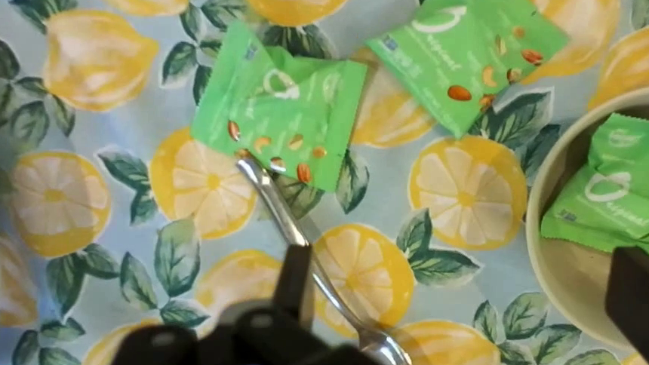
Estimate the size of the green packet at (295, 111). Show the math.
Actual size ~ 9.6 cm
Opposite edges: (208, 81), (351, 130)
Size in the image = sqrt((351 - 208)**2 + (130 - 81)**2) = 151 px
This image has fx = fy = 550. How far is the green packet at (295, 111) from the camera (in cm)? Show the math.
Distance = focal length * actual size / size in the image = 550 * 9.6 / 151 = 35.0 cm
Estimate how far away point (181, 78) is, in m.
0.37
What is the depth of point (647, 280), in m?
0.14
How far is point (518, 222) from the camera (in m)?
0.36
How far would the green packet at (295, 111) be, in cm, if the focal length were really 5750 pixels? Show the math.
Distance = focal length * actual size / size in the image = 5750 * 9.6 / 151 = 365.6 cm
